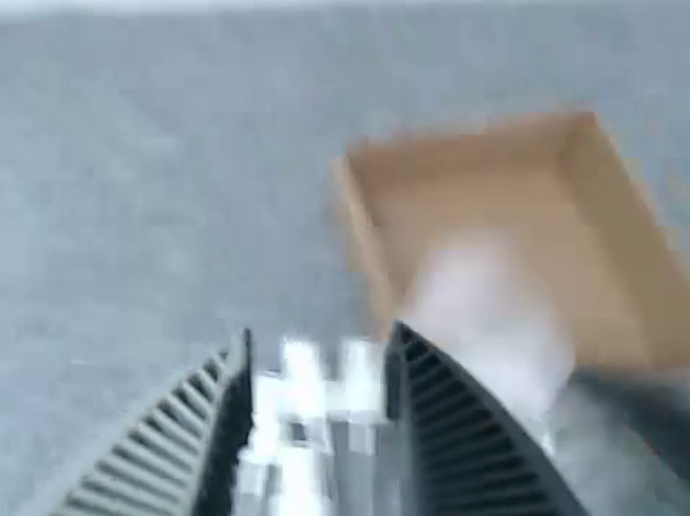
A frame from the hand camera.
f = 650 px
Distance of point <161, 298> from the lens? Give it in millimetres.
Depth: 371 millimetres.

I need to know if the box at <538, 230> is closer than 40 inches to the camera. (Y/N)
Y

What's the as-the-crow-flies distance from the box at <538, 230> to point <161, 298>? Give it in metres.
Around 0.237 metres.

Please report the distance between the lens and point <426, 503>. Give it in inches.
The depth is 3.4 inches.

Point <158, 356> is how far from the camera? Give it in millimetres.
349 millimetres.

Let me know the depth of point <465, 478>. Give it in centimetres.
9.0 centimetres from the camera.

